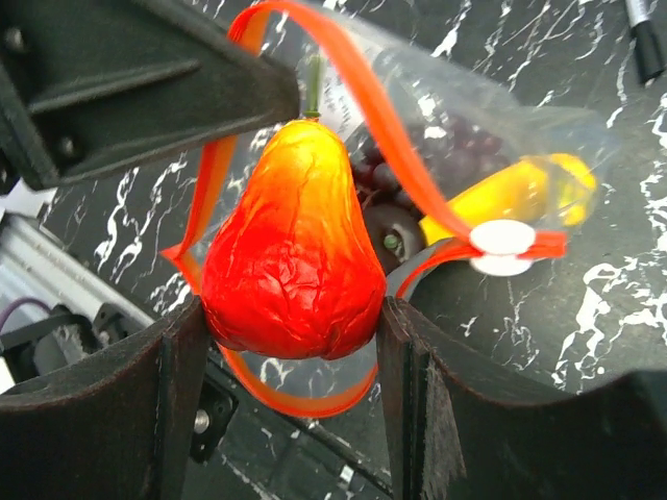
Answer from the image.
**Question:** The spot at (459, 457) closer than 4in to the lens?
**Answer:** Yes

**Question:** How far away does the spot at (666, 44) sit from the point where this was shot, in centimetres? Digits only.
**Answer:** 33.6

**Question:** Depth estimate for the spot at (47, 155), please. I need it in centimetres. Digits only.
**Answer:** 12.3

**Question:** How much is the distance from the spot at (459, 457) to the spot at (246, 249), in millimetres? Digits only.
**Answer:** 79

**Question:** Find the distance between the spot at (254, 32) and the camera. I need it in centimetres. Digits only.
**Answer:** 14.0

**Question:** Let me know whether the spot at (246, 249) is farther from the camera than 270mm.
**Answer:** No

